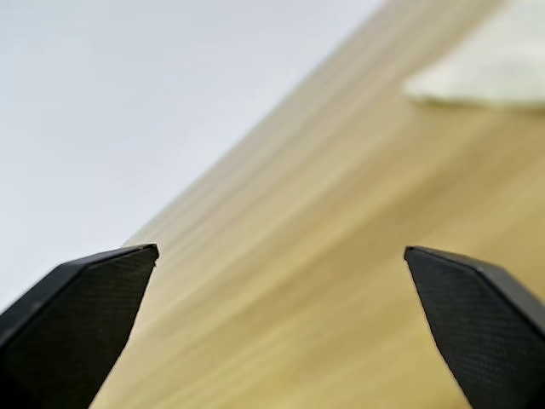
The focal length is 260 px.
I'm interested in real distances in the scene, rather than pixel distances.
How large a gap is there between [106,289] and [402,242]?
146 millimetres

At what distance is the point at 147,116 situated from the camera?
19.60 inches

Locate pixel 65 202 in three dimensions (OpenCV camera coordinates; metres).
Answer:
(-0.451, -0.043, 0.549)

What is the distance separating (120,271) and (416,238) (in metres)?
0.145

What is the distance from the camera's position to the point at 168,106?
495mm

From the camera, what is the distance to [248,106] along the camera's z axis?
0.519 m

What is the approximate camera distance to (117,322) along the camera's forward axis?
7.5cm

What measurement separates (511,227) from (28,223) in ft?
2.560

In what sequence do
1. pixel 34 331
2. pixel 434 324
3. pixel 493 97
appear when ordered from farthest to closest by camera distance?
pixel 493 97, pixel 434 324, pixel 34 331

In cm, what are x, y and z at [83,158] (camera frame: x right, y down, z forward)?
(-38.6, -12.8, 51.3)

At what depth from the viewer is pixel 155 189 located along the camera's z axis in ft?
1.891

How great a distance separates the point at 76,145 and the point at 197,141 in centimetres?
22.7

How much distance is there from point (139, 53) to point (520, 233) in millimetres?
563

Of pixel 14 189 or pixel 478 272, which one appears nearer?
pixel 478 272

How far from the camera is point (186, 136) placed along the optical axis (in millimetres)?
530

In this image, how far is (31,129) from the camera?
0.466 meters

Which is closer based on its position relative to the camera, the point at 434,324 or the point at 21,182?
the point at 434,324

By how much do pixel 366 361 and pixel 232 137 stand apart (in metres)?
0.506

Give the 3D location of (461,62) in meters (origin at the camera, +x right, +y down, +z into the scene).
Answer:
(0.157, -0.136, 0.219)

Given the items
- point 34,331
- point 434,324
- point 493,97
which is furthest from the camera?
point 493,97

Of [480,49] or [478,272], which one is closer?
[478,272]

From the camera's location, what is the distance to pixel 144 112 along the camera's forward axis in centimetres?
49.2

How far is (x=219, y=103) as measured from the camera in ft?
1.671
